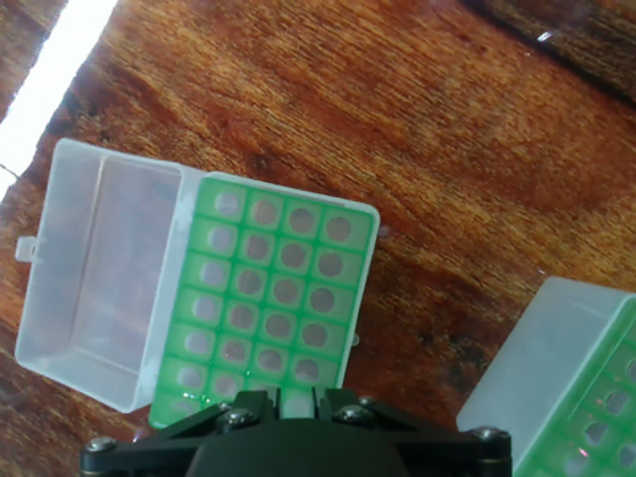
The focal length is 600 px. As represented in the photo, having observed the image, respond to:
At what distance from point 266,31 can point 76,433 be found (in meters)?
0.311

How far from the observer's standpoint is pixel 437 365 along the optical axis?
406mm

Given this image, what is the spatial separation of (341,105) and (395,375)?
0.611ft

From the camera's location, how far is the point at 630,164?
1.283ft

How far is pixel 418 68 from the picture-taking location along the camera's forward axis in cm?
39.7

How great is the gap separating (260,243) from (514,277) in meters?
0.204

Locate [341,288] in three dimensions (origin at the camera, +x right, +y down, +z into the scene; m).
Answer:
(0.010, 0.022, 0.267)

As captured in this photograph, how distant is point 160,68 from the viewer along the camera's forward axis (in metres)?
0.408

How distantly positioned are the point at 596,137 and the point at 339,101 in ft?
0.550

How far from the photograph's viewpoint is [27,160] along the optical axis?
0.418 metres

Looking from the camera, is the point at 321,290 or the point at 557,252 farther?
the point at 557,252

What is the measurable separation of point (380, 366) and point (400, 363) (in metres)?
0.014

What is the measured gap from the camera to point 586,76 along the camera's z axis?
1.281 feet

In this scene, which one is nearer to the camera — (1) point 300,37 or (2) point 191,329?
(2) point 191,329

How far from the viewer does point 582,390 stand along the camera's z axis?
272 millimetres

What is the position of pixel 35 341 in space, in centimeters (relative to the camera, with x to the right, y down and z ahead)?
(-15.5, 5.6, 32.7)

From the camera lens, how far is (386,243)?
0.404 m

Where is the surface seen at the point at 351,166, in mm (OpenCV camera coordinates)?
(23, -49, 403)

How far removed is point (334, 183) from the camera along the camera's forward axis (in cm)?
40.5

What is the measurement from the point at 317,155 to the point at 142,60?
0.137 metres

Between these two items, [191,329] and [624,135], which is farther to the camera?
[624,135]
